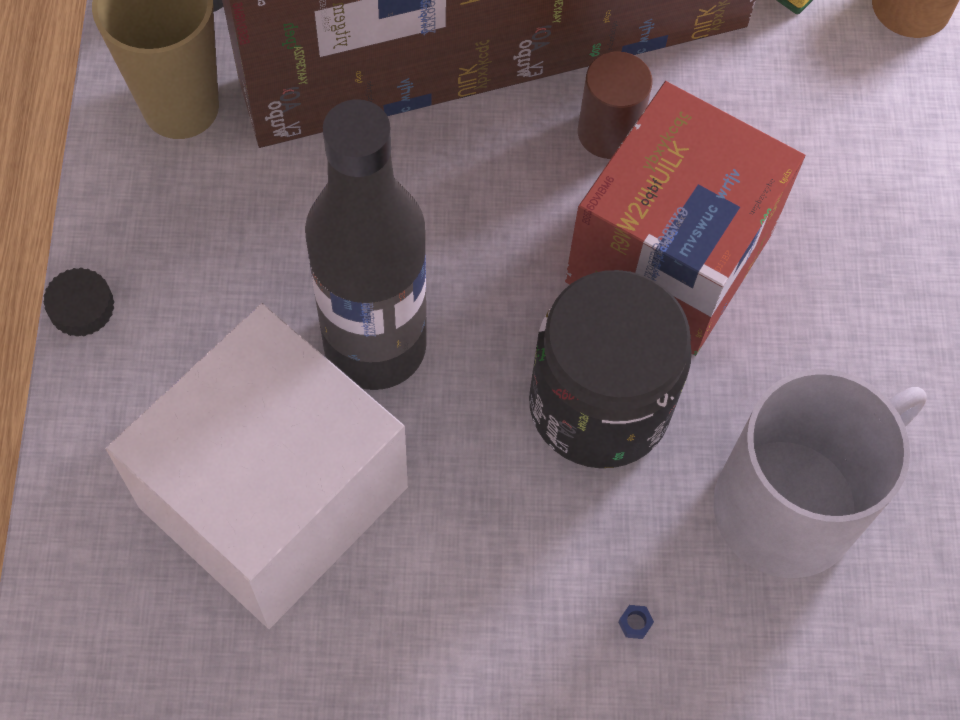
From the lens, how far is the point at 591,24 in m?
0.927

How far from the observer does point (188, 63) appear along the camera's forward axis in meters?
0.863

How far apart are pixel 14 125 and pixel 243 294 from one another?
0.985 meters

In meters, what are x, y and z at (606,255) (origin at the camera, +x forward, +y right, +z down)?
(0.851, 0.071, -0.058)

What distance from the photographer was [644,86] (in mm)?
895

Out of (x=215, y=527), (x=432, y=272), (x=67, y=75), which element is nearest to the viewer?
(x=215, y=527)

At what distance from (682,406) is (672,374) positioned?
0.103m

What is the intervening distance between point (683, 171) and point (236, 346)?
0.260 meters

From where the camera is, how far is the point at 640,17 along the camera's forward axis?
3.072ft

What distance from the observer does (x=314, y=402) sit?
0.769 m

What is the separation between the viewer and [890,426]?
0.777 metres

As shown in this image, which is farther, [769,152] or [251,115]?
[251,115]

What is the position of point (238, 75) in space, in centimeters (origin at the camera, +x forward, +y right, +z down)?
(94.4, -14.9, -17.6)

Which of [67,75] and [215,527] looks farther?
[67,75]

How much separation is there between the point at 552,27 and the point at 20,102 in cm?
104.5

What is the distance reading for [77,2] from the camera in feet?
6.034

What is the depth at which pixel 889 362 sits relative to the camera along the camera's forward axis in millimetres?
893

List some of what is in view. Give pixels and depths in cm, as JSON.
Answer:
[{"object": "cup", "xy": [168, 73], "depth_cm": 86.4}, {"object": "nut", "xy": [640, 612], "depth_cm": 82.2}]
